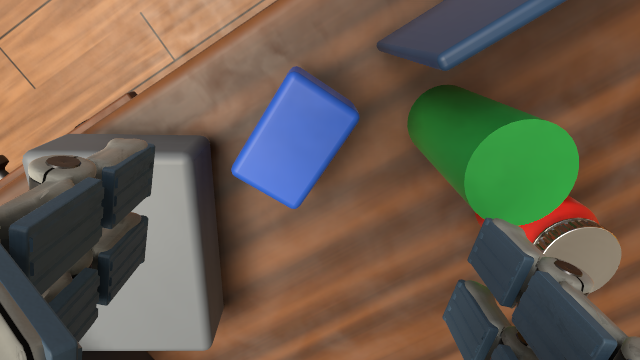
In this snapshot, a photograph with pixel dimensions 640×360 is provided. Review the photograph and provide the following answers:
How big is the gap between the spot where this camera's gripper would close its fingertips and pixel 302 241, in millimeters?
221

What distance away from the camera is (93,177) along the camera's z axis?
0.104m

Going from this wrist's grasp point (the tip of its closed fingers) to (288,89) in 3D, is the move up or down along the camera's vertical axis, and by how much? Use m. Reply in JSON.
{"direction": "up", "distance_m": 0.083}

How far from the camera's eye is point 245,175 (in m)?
0.287

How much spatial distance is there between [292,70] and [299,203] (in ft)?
0.320

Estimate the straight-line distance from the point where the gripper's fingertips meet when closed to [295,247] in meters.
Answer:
0.224

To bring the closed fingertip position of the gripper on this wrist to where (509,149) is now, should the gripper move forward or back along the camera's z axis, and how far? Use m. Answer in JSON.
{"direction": "forward", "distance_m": 0.052}

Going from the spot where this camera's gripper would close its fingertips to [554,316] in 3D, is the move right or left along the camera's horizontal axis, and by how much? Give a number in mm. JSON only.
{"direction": "right", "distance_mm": 65}

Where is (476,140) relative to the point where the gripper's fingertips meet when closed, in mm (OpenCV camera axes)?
(84, -43, 56)

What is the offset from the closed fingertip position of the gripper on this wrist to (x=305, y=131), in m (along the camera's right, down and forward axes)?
(-0.007, -0.056, 0.128)

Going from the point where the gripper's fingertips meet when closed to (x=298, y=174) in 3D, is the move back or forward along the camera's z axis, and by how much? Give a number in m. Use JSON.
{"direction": "forward", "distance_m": 0.140}

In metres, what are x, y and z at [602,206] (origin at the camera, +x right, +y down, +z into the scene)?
(0.260, 0.024, 0.358)

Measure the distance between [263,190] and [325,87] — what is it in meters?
0.089

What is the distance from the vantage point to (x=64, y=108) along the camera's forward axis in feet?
3.562

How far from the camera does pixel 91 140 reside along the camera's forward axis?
0.976 feet

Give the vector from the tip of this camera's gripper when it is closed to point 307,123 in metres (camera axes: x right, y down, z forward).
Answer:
(-0.006, -0.062, 0.126)

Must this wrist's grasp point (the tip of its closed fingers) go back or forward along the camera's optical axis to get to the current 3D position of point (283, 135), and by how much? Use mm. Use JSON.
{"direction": "forward", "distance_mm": 129}

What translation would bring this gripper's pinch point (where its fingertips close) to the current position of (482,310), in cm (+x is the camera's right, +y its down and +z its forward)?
(6.0, 2.4, -1.0)

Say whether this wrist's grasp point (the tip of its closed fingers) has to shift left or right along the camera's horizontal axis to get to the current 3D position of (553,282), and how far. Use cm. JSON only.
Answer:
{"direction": "right", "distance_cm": 6.8}

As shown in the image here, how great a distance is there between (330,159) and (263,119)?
56mm
